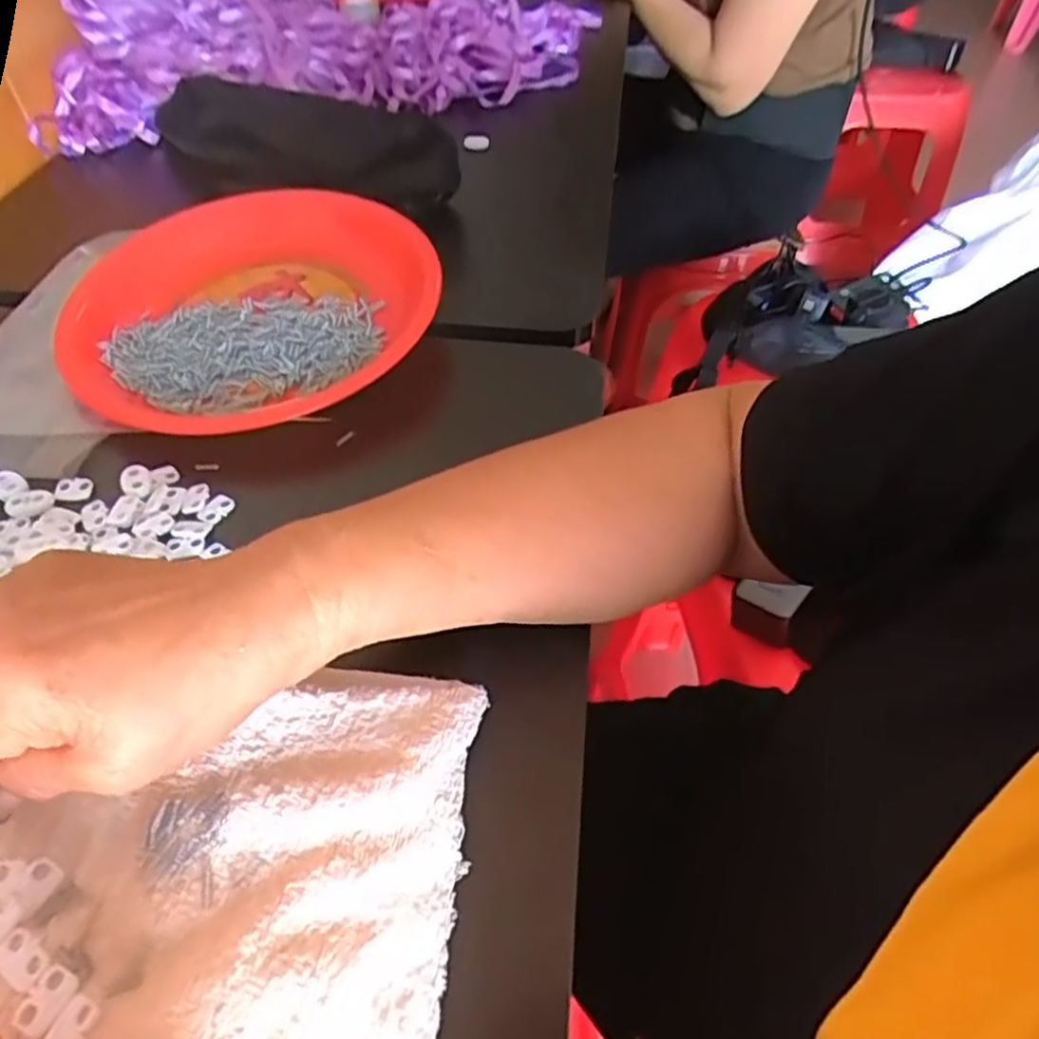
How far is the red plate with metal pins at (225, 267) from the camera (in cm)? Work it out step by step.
Edges: (55, 365), (438, 255)
Physical size ≈ 24.9 cm
Size in pixels = √((438 − 55)² + (365 − 255)²) = 398 px
Focal length ≈ 730 px
Distance from the camera = focal length × physical size / size in pixels = 730 × 24.9 / 398 = 45.7 cm
